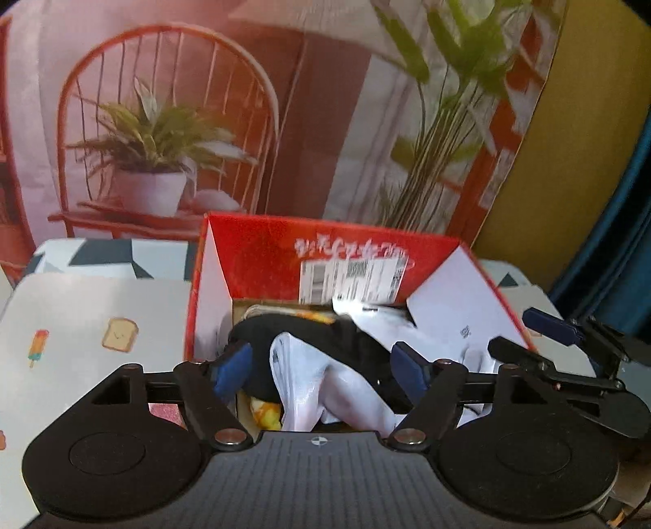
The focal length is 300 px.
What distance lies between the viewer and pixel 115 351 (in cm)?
27.1

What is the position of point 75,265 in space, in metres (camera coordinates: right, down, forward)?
(-0.351, -0.014, 0.338)

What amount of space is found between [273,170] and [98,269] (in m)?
0.323

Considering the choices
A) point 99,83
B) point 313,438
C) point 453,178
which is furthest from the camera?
point 453,178

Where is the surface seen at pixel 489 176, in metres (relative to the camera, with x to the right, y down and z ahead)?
(0.367, -0.215, 0.571)

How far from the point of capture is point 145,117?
1.236 feet

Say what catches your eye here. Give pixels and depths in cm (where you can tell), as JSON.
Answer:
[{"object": "white sock", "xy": [309, 390]}, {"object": "red box", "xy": [358, 248], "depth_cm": 33.2}]

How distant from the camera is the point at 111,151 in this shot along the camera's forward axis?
1.300 feet

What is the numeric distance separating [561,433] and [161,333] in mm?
350

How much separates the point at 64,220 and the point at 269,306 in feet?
1.584

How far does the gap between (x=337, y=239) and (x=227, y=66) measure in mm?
310

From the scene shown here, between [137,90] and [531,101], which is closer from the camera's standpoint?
[137,90]

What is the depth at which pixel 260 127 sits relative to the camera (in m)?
0.439

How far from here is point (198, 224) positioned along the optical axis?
530mm

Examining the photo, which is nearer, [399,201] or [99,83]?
[99,83]

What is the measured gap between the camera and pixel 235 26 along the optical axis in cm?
31.5

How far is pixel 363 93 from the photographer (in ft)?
1.403

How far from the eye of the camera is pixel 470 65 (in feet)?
1.310
